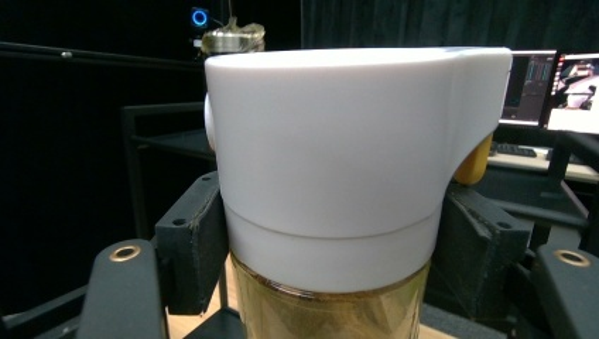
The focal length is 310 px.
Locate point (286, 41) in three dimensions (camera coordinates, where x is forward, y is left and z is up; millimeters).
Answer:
(1331, 56, 554)

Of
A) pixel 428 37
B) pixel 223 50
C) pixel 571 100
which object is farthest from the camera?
pixel 428 37

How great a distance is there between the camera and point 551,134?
1690mm

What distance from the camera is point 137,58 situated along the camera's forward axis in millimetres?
1057

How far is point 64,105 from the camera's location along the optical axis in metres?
0.884

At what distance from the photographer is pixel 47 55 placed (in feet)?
2.726

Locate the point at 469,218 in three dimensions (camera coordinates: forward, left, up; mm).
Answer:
(71, -40, -11)

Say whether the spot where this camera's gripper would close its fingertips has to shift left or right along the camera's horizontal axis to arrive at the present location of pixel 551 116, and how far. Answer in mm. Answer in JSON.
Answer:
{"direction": "right", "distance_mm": 1332}

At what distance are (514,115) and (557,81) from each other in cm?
23.8

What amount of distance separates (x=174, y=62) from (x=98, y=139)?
1.341 feet

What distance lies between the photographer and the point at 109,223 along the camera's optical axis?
104.9 cm

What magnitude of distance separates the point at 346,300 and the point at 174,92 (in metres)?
1.289

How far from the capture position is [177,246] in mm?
67

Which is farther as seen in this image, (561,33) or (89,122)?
(561,33)

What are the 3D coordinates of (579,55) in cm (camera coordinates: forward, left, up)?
(151.6, -139.3, 56.3)

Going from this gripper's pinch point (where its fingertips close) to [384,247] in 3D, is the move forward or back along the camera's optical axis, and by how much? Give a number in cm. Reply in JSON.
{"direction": "back", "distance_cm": 4.8}

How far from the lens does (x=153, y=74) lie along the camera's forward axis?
1119 millimetres

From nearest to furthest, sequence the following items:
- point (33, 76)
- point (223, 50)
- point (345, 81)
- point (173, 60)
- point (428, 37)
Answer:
point (345, 81) < point (223, 50) < point (33, 76) < point (173, 60) < point (428, 37)

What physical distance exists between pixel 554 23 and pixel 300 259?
7.570ft

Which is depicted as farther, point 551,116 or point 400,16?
point 400,16

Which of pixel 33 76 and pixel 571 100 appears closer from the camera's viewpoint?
pixel 33 76

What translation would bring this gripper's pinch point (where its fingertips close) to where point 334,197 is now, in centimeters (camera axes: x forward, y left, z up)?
(-5.3, 0.2, 0.1)

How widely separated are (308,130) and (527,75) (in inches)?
81.56

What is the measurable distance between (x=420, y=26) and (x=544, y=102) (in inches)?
35.89

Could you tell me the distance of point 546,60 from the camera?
1598 millimetres

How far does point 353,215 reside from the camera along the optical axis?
0.060 m

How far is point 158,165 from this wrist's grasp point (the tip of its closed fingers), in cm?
111.8
